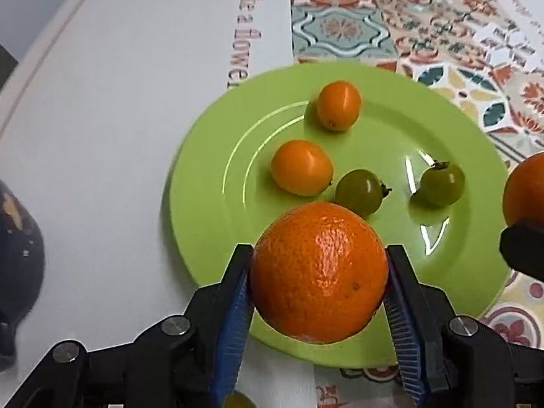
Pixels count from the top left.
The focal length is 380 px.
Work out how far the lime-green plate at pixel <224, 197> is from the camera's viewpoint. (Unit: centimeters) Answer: ~22.1 cm
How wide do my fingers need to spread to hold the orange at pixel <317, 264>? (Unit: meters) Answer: ~0.037 m
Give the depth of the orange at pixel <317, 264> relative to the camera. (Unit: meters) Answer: ~0.092 m
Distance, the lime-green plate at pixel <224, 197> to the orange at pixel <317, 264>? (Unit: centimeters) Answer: ~14.0 cm
